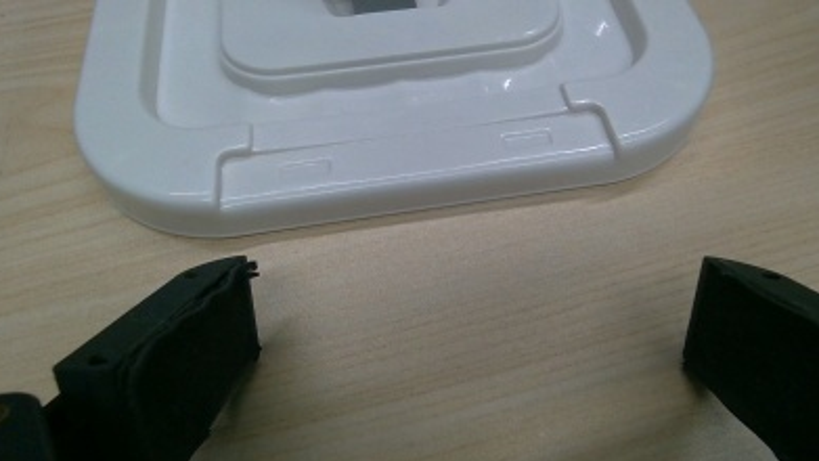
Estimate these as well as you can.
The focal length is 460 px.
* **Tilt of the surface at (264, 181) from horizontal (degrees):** 2 deg
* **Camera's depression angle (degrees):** 62 deg
